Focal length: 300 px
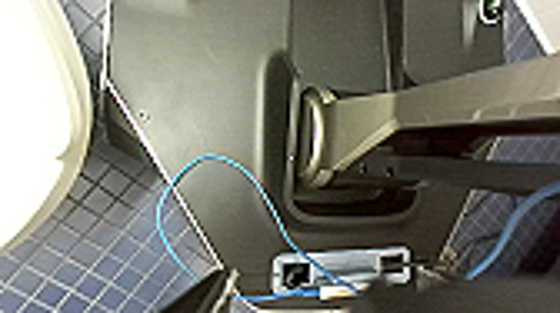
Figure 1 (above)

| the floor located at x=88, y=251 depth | 61.8 cm |
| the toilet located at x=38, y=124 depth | 22.3 cm |
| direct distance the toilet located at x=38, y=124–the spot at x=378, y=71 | 46.6 cm |
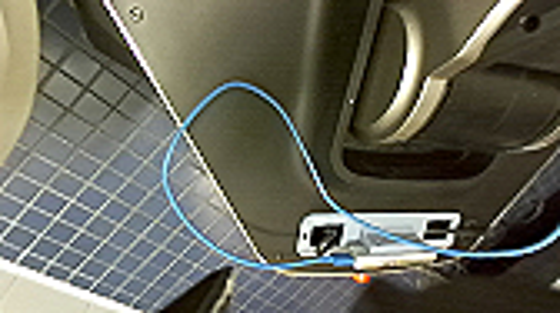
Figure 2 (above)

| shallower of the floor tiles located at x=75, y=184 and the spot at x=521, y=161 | the spot at x=521, y=161 |
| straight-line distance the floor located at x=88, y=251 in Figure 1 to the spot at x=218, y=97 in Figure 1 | 47.7 cm |
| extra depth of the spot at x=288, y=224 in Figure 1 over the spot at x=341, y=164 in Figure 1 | 9.0 cm |
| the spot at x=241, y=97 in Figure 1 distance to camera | 38.9 cm |
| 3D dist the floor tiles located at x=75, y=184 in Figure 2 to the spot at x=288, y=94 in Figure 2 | 49.9 cm |
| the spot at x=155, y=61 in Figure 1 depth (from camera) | 36.0 cm |
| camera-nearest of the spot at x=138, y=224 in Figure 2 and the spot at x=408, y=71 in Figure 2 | the spot at x=408, y=71 in Figure 2 |
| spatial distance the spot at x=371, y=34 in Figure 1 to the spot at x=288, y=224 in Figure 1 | 35.1 cm |
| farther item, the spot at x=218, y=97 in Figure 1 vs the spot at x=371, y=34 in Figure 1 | the spot at x=371, y=34 in Figure 1 |
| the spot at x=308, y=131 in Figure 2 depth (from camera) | 28.7 cm |
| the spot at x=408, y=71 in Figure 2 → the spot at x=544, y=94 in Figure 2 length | 11.5 cm |
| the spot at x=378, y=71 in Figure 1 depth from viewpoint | 50.2 cm |
